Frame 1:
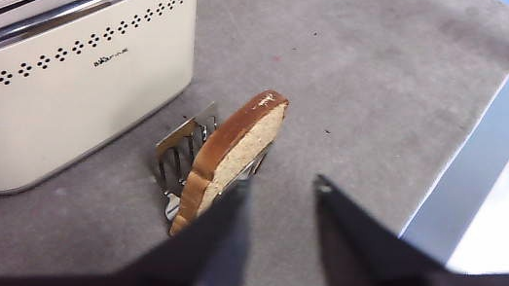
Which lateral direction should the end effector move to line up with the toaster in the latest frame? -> Left
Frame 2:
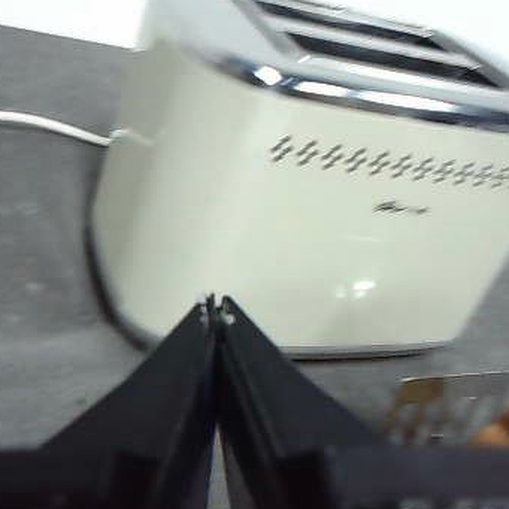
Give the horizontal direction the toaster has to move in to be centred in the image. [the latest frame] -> Left
